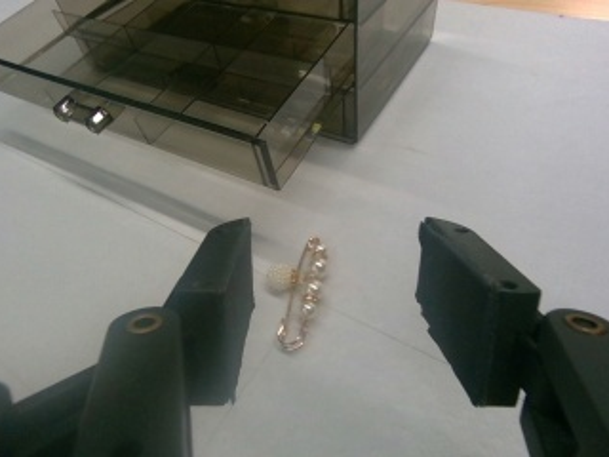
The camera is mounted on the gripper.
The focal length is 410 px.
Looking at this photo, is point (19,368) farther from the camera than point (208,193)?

Nope

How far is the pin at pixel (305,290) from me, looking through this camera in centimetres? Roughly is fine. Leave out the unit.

18

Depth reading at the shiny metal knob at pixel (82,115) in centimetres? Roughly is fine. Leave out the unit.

21

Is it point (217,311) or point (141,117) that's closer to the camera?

point (217,311)

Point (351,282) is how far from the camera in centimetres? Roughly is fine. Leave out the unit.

19

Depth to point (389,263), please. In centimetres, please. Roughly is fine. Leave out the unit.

19

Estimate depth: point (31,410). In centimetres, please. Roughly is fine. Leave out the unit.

6

